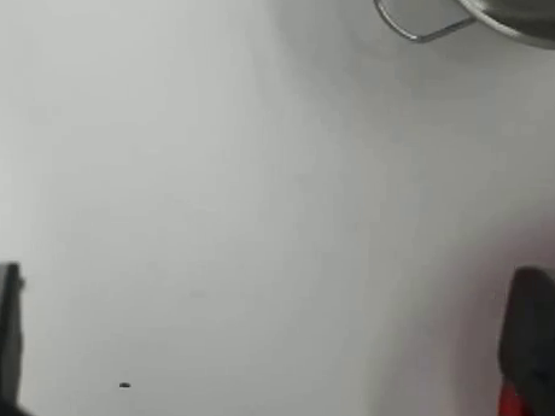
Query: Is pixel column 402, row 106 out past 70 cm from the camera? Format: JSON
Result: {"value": false}
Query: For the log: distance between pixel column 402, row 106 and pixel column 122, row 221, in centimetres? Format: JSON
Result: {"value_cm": 12.7}
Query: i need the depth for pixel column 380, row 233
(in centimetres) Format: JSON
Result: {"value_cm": 38.4}
